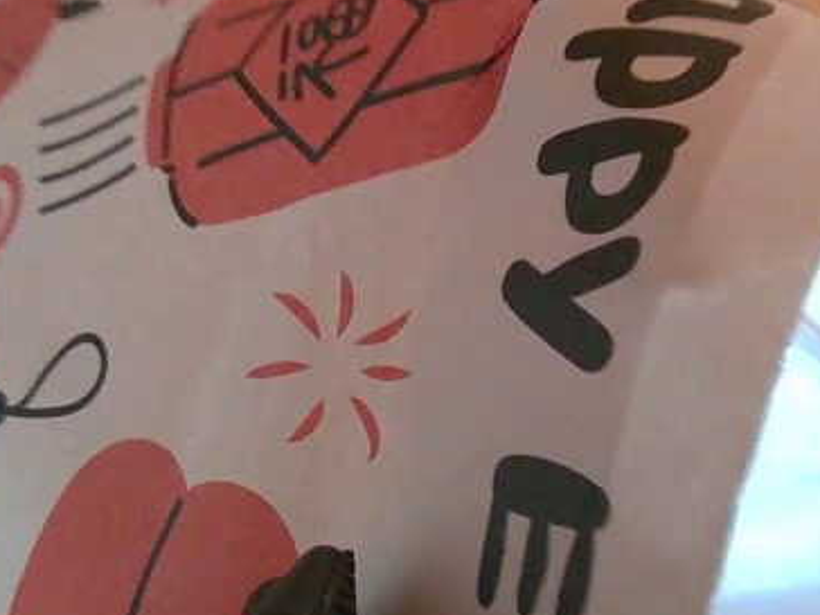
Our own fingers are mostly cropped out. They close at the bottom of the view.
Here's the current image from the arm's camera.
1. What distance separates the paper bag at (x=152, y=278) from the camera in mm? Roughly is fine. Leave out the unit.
138
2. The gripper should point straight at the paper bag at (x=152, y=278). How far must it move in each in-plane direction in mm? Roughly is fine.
left 48 and up 12
